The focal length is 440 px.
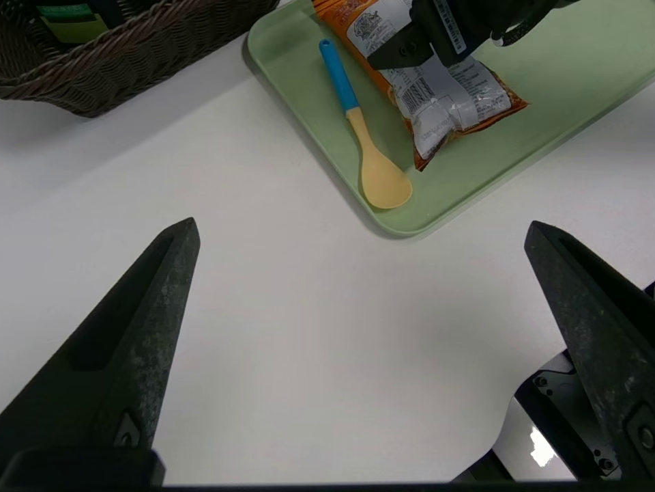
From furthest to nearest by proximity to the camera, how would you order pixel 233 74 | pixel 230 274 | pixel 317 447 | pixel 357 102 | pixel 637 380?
pixel 233 74 → pixel 357 102 → pixel 230 274 → pixel 317 447 → pixel 637 380

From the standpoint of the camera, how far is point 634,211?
380 millimetres

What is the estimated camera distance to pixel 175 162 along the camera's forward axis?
40.9 cm

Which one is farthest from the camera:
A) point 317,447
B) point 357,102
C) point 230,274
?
point 357,102

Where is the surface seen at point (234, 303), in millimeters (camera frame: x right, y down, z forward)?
(-78, 48, 370)

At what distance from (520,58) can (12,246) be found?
0.51 m

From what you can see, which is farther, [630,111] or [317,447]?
[630,111]

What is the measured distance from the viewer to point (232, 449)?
339 mm

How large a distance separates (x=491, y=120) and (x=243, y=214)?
0.23 meters

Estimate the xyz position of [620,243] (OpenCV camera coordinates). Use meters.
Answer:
(0.252, -0.002, 0.373)

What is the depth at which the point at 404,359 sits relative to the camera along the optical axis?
0.35m

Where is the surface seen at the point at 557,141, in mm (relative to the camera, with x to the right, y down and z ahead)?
(211, -95, 400)

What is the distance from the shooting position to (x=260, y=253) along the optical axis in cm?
38.1

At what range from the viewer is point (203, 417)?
34.6 cm

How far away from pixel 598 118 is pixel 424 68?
0.597 ft

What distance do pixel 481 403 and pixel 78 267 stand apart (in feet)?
1.17

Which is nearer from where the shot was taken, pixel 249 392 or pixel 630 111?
pixel 249 392

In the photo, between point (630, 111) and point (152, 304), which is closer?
point (152, 304)

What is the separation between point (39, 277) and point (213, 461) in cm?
22.0

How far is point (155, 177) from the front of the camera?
15.97 inches

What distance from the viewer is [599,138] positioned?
1.313ft

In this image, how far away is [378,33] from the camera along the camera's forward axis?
1.256ft

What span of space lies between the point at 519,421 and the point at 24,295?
0.43m
